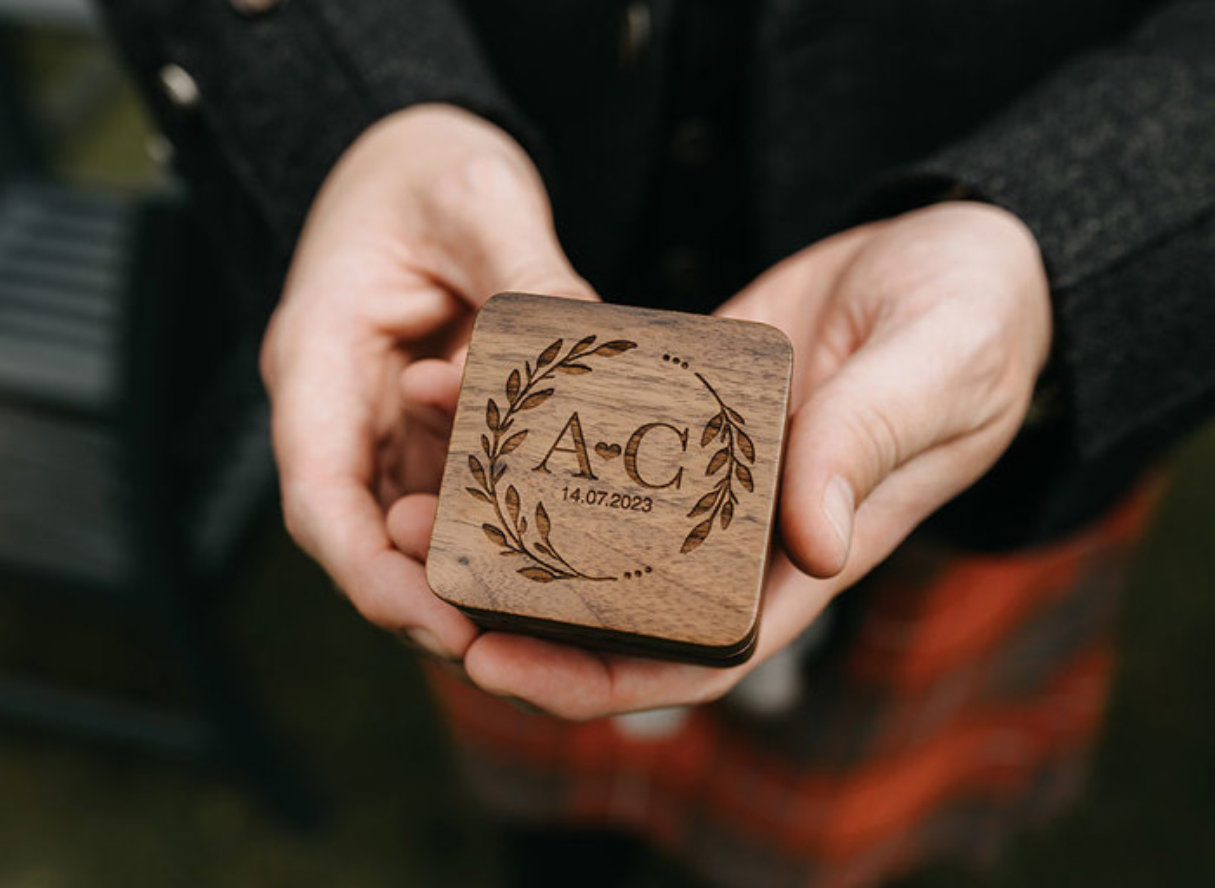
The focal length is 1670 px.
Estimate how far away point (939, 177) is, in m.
0.33
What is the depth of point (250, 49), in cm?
35.5
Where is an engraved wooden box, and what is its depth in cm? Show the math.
Pixel: (615, 477)
Opposite edges: (601, 644), (629, 307)
Size in the image = √((629 - 601)² + (644 - 307)²) = 338 px
Physical size ≈ 5.9 cm
Distance = focal length · physical size / size in the image = 1670 · 5.9 / 338 = 29.2 cm
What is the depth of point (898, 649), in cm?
42.5
